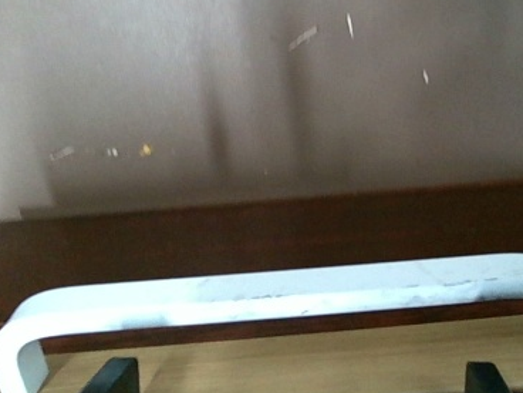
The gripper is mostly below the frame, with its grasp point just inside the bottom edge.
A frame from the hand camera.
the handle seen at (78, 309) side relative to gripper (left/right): Left
